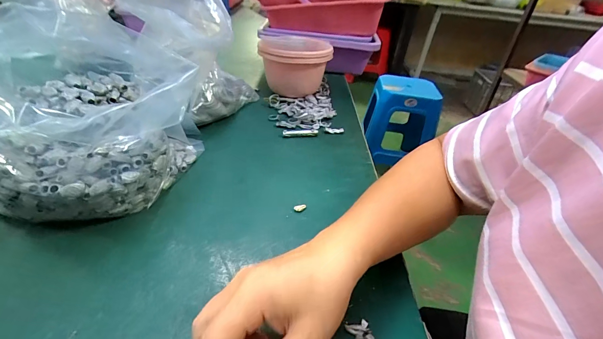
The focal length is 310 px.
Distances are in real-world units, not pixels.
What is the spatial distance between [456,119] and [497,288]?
2.635m

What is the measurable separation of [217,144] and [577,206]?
43.3 centimetres

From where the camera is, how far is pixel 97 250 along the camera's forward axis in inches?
12.09

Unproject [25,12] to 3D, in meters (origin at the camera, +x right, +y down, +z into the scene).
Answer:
(-0.289, -0.164, 0.322)

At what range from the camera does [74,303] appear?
0.260m

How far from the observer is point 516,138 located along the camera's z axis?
0.233 meters

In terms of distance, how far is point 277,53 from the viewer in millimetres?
561

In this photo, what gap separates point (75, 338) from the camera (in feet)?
0.786

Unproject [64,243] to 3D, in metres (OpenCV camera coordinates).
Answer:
(-0.239, 0.075, 0.311)

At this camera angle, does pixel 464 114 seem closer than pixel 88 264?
No

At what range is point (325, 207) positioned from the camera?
0.386 meters

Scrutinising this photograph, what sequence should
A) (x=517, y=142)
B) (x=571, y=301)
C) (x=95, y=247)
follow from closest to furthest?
(x=571, y=301) → (x=517, y=142) → (x=95, y=247)

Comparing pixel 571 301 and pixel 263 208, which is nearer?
pixel 571 301

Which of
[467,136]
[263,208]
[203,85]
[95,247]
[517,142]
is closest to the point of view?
[517,142]

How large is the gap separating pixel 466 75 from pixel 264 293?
2.720m

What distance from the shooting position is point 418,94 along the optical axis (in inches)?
53.60

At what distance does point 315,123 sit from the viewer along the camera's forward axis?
55.6cm

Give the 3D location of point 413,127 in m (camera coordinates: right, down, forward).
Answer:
(0.642, -0.238, 1.765)

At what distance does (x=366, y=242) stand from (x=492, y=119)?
0.155 meters

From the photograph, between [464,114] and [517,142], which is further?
[464,114]

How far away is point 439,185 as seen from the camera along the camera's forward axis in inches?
11.33

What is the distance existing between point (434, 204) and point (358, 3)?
491 millimetres

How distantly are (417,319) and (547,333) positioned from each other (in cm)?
11.0
